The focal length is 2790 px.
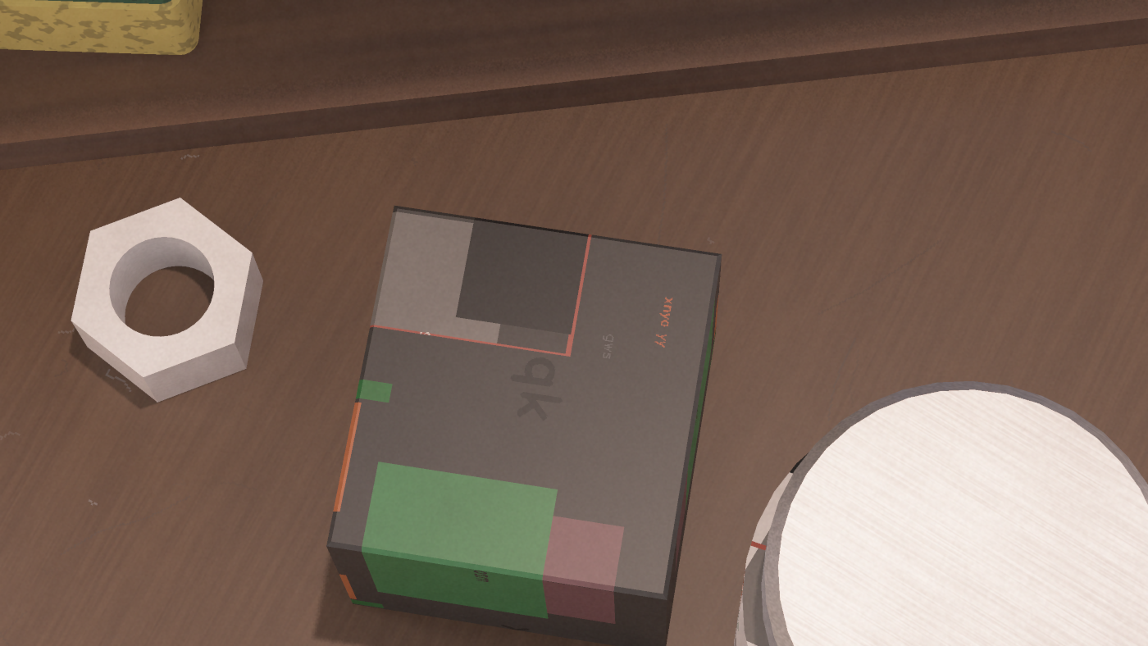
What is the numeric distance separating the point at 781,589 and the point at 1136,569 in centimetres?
5.3

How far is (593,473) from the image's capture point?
1.612 feet

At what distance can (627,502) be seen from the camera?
0.49 meters

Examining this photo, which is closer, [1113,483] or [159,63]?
[1113,483]

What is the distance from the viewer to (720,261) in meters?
0.50

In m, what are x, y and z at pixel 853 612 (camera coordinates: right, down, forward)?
(0.041, 0.043, 0.413)

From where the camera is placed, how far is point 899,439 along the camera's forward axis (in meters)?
0.42

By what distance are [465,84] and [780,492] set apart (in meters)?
0.15

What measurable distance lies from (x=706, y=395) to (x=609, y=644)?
0.175 feet

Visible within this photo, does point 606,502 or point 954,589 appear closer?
point 954,589

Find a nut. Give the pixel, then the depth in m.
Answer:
(146,254), 0.547 m

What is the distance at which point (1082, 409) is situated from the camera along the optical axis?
21.38 inches

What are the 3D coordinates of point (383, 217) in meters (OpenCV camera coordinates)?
(-0.038, -0.021, 0.559)

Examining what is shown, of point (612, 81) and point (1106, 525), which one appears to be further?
point (612, 81)

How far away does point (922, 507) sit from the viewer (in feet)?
1.37

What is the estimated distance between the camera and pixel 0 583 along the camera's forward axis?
537mm

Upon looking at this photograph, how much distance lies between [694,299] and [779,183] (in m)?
0.07

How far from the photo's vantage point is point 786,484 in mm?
439
